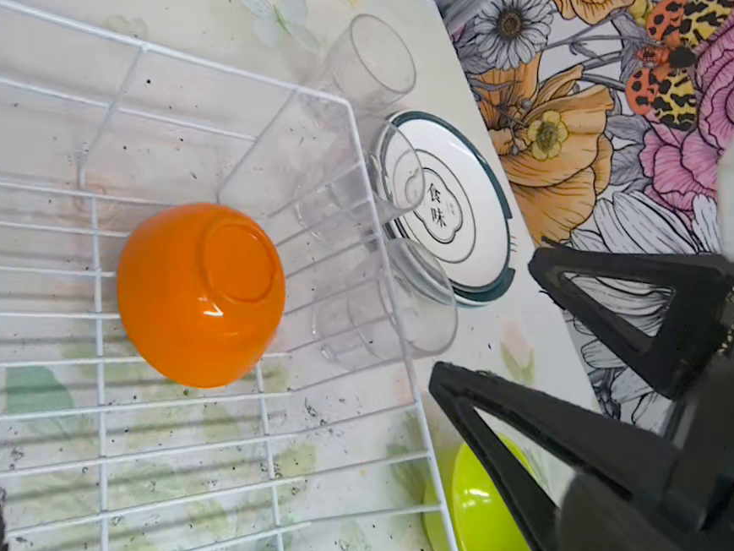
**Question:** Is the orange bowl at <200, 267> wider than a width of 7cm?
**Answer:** Yep

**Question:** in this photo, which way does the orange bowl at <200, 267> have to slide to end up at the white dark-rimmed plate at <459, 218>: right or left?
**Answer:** Right

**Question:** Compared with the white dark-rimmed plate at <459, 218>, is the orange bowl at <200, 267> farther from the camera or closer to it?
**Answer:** Closer

